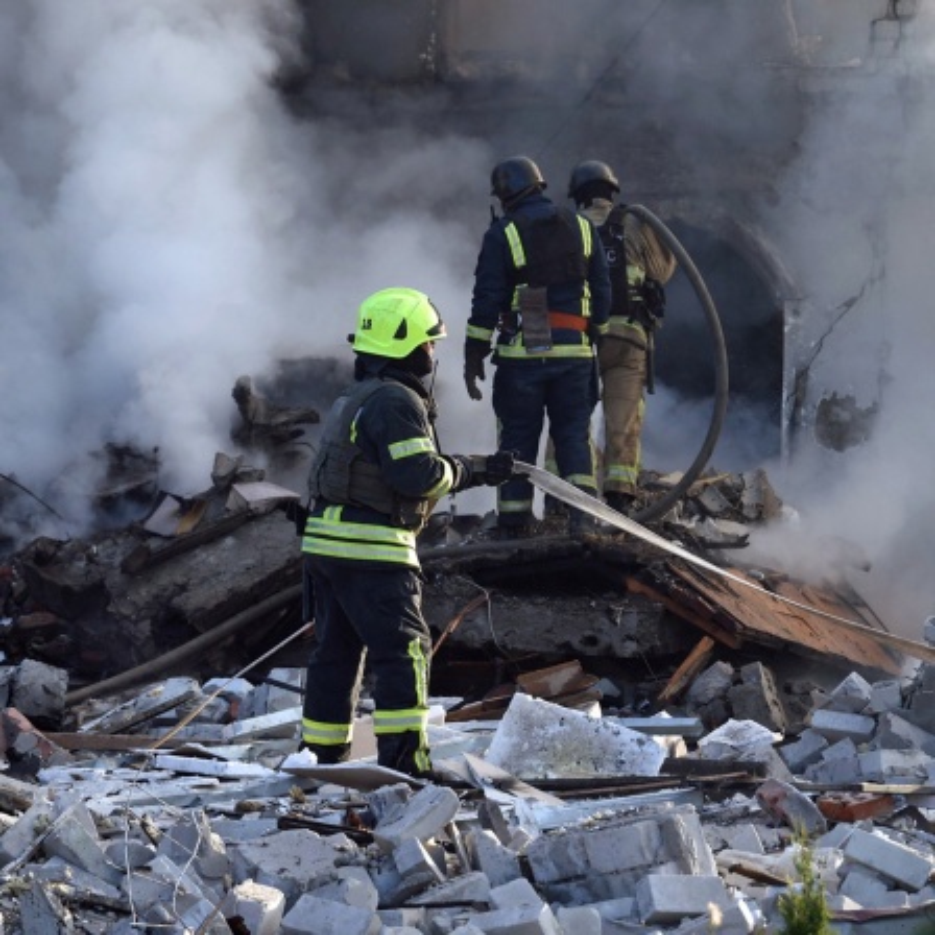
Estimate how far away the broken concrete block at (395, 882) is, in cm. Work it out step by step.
Opposite edges: (371, 878), (429, 878)
Physical span ≈ 15.0 cm
Apparent span = 429 - 371 = 58 px
Focal length ≈ 4150 px
Depth = focal length × physical span / apparent span = 4150 × 15.0 / 58 = 1073.3 cm
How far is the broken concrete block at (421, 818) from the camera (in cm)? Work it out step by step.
Opposite edges: (384, 850), (454, 791)
Physical span ≈ 24.8 cm
Apparent span = √((454 - 384)² + (850 - 791)²) = 92 px
Depth = focal length × physical span / apparent span = 4150 × 24.8 / 92 = 1118.7 cm
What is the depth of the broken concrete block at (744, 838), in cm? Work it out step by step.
Opposite edges: (726, 839), (761, 839)
Physical span ≈ 10.2 cm
Apparent span = 761 - 726 = 35 px
Depth = focal length × physical span / apparent span = 4150 × 10.2 / 35 = 1209.4 cm
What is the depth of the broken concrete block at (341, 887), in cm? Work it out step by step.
Opposite edges: (310, 892), (377, 909)
Physical span ≈ 16.9 cm
Apparent span = √((377 - 310)² + (909 - 892)²) = 69 px
Depth = focal length × physical span / apparent span = 4150 × 16.9 / 69 = 1016.4 cm
